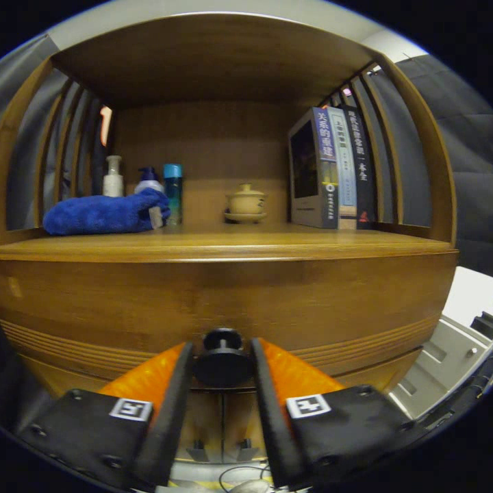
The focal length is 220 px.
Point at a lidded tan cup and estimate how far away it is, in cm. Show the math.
Position in the image: (246, 203)
Edge pixels: (226, 203), (264, 203)
Size in pixels = 264 − 226 = 38 px
Physical size ≈ 7.5 cm
Distance = focal length × physical size / size in pixels = 220 × 7.5 / 38 = 43.4 cm
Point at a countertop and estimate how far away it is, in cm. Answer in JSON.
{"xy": [214, 245], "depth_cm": 16.9}
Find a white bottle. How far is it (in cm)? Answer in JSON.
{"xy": [112, 177], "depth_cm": 44.7}
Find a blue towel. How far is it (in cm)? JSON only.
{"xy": [103, 213], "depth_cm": 26.3}
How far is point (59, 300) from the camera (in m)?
0.154
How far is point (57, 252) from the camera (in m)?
0.158
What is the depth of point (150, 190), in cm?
37.8
